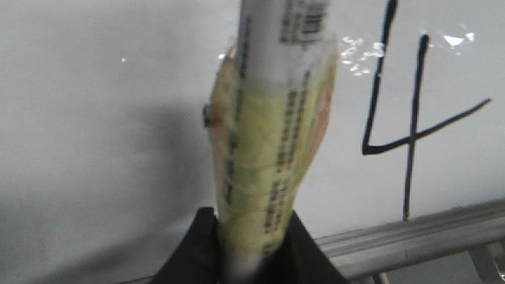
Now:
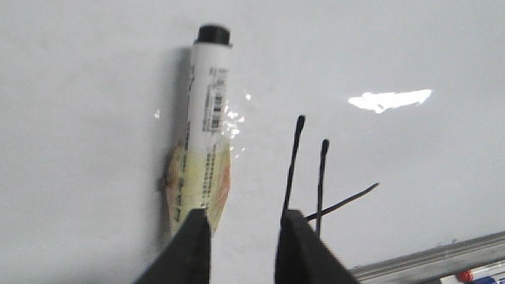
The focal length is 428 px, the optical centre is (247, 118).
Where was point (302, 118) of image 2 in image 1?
[393, 2]
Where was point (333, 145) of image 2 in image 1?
[434, 44]
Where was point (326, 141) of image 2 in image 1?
[425, 37]
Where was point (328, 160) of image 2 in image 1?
[428, 65]
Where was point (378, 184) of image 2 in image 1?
[490, 100]
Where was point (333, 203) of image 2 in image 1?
[433, 123]
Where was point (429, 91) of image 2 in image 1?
out of view
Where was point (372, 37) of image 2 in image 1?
out of view
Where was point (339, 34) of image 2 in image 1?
out of view
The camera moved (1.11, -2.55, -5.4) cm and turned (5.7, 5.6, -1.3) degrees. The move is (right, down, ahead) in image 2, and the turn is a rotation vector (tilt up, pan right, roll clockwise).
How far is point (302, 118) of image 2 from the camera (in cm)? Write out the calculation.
Same point in image 1: (393, 2)
Lens distortion: small
With the camera's turn undone = (393, 2) rotated by (-5.7, -5.6, 1.3) degrees = (347, 52)
Shift in y = 52 - 118 = -66 px
Pixels from centre = 52 - 118 = -66 px
Depth = (focal length * move down - pixels from centre * move ahead) / shift = (428 * (-2.55) - (-66) * (-5.4)) / (-66) = (-1091.4 - 356.4) / (-66) = -1447.8 / (-66) = 21.9 cm
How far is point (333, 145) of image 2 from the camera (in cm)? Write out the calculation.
Same point in image 1: (434, 44)
Lens distortion: small
With the camera's turn undone = (434, 44) rotated by (-5.7, -5.6, 1.3) degrees = (385, 93)
Shift in x = 385 - 333 = 52 px
Pixels from centre = 385 - 247 = 138 px
Depth = (focal length * move right - pixels from centre * move ahead) / shift = (428 * 1.11 - 138 * (-5.4)) / 52 = (475.08 - (-745.2)) / 52 = 1220.28 / 52 = 23.5 cm
